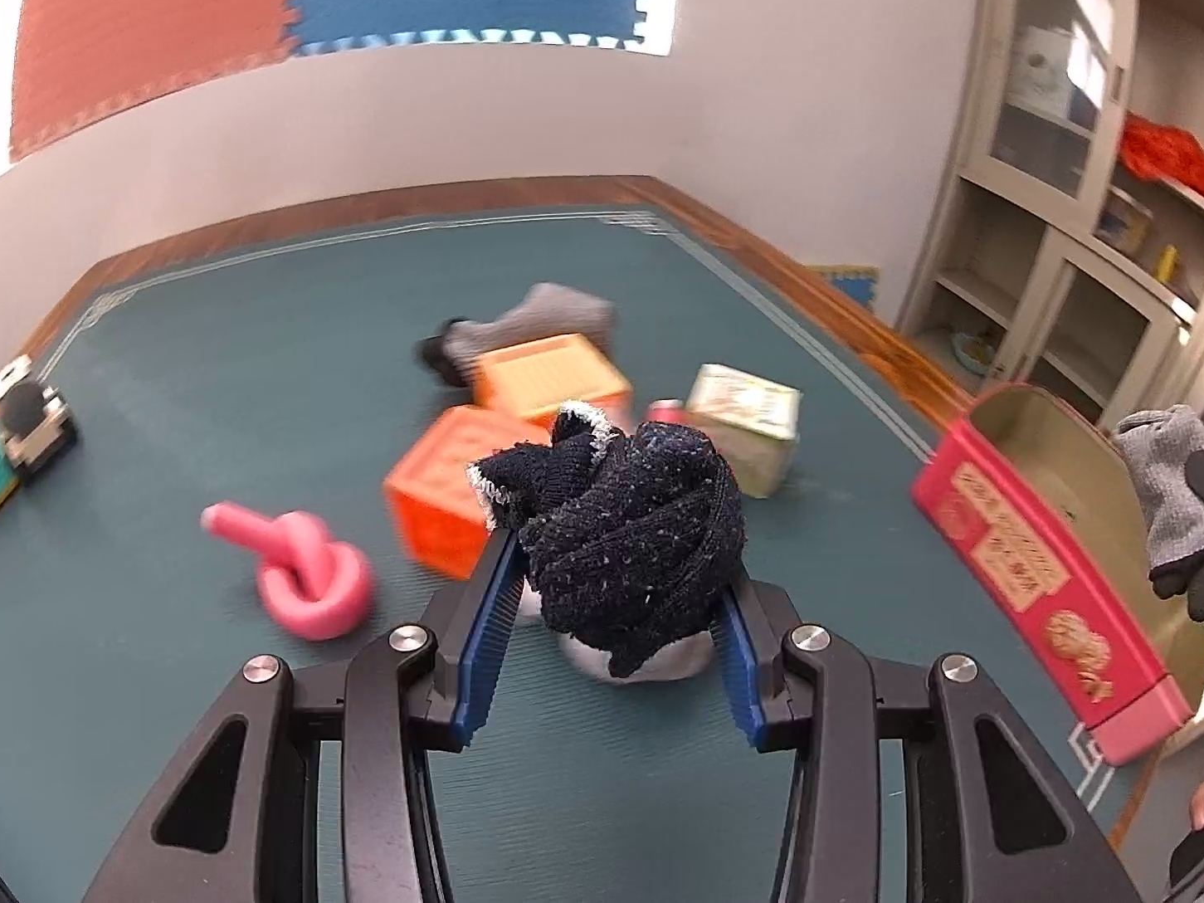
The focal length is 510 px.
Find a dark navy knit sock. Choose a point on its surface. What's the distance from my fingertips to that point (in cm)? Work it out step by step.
Where the fingertips would meet: at (607, 541), depth: about 13.1 cm
Dark navy knit sock: at (636, 529), depth: about 9.9 cm
Forward = object depth - fingertip depth = 9.9 - 13.1 = -3.2 cm
Right of the fingertips: about 0.6 cm
Down from the fingertips: about -1.1 cm
Straight-line distance = sqrt(forward^2 + right^2 + down^2) = sqrt((-3.2)^2 + 0.6^2 + (-1.1)^2) = 3.4 cm
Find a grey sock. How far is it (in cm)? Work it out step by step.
Position in the image: (535, 314)
Edges: (422, 367), (614, 308)
Size in the image = sqrt((614 - 422)^2 + (367 - 308)^2) = 201 px
Actual size: about 11.2 cm
Distance from the camera = focal length * actual size / size in the image = 510 * 11.2 / 201 = 28.4 cm
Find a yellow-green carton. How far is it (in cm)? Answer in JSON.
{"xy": [744, 422], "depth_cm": 23.9}
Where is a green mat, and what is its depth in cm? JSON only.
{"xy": [230, 363], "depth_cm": 30.4}
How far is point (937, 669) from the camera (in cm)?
6.4
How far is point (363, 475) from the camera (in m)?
0.244
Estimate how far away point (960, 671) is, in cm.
6.1
